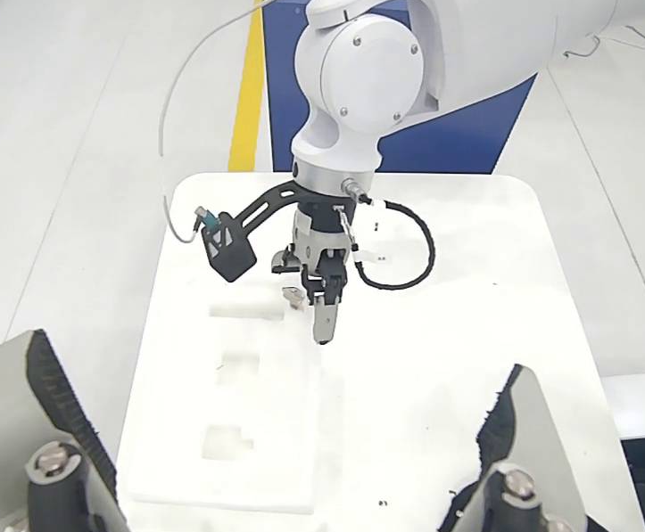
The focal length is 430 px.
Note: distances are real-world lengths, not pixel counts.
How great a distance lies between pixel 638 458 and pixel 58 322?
1.512 metres

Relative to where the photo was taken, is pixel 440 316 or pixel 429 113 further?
pixel 440 316

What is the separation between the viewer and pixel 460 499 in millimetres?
434

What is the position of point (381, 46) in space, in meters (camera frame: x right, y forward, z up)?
(0.040, 0.325, 0.150)

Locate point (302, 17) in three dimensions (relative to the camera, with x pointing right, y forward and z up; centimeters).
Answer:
(-2.9, 66.6, 35.0)

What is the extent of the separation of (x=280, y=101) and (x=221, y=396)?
51.2cm

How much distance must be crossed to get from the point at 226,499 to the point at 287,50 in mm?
637

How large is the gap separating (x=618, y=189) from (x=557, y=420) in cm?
153.5

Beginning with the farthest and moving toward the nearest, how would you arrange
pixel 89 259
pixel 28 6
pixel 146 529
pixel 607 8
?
pixel 28 6 → pixel 89 259 → pixel 146 529 → pixel 607 8

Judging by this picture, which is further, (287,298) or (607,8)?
(287,298)

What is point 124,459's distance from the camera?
0.414m

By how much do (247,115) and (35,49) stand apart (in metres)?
1.251

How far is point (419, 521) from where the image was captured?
42.6cm

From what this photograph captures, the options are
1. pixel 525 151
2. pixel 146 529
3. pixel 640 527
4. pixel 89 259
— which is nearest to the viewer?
pixel 146 529

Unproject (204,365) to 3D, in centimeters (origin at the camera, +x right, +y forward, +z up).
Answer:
(-14.3, 49.9, -11.9)

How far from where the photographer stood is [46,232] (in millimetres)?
1457

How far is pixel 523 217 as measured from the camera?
0.721 metres

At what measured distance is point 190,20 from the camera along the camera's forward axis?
2.353 meters

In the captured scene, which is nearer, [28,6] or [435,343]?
[435,343]

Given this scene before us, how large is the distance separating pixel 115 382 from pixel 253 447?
0.870 metres

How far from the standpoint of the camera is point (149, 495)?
0.396 metres

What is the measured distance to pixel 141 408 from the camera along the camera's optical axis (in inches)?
17.92

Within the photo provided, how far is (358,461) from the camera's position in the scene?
0.465 m
